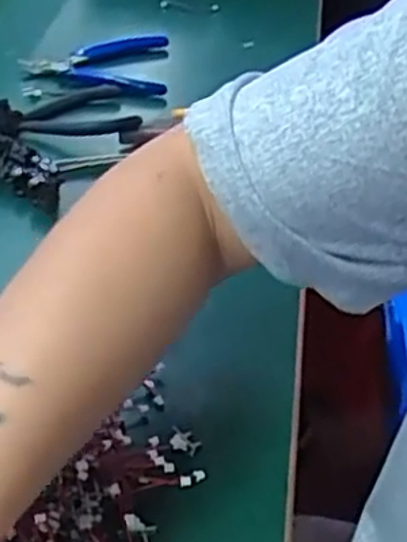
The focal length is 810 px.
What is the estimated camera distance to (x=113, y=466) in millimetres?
363

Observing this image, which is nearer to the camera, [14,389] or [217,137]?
[14,389]

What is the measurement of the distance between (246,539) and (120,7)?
23.21 inches

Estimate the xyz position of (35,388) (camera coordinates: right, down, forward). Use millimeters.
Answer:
(-56, 39, 267)

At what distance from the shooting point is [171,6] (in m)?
0.81

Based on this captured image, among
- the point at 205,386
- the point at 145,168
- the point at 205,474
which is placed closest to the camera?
the point at 145,168

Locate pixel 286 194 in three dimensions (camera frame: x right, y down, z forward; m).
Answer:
(0.031, -0.028, 0.306)

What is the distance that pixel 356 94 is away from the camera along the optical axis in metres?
0.28

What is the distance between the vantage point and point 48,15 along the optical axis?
39.69 inches

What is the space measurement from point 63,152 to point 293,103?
321 millimetres

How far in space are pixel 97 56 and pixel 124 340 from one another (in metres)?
0.45

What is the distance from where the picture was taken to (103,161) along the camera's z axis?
0.57 meters

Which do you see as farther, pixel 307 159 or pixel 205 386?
pixel 205 386

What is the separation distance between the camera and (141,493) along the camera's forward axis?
356 millimetres

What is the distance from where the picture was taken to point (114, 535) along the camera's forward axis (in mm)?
342

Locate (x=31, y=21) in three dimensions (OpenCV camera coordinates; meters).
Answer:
(-0.212, -0.308, 0.998)

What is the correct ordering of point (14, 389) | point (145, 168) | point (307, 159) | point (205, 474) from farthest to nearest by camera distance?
point (205, 474) > point (145, 168) > point (307, 159) > point (14, 389)

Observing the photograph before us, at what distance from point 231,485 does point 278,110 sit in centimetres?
17.3

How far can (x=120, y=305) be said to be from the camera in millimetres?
310

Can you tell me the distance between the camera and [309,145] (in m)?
0.29

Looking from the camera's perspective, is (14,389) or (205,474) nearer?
(14,389)

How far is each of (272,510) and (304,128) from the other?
0.570ft

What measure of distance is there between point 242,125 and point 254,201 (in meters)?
0.03
